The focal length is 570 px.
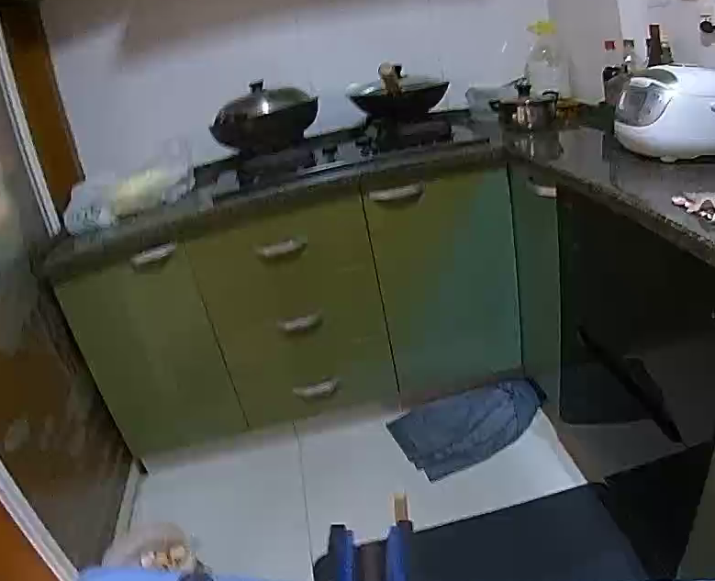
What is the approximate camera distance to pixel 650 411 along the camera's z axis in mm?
980

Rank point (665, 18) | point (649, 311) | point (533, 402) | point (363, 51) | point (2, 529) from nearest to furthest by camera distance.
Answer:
1. point (649, 311)
2. point (2, 529)
3. point (665, 18)
4. point (533, 402)
5. point (363, 51)

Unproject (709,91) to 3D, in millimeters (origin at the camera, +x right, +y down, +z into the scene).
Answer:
(754, -480, 1017)

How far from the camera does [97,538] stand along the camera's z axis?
1.29m

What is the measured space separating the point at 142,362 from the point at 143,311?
0.533 ft

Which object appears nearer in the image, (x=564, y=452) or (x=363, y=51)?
(x=564, y=452)

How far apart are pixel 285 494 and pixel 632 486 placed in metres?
0.94

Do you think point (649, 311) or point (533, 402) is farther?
point (533, 402)

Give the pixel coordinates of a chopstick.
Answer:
[399,508]

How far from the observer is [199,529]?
145.3 cm

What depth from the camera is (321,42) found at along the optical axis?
70.73 inches

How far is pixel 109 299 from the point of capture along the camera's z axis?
1450mm

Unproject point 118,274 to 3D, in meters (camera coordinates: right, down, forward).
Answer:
(-0.636, -0.062, 1.429)

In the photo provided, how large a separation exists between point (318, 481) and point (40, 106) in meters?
1.49

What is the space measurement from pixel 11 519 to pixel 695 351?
1.41 m

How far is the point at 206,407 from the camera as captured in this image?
164.4 cm

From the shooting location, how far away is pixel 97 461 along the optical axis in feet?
4.75

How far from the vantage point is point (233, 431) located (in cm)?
169.1
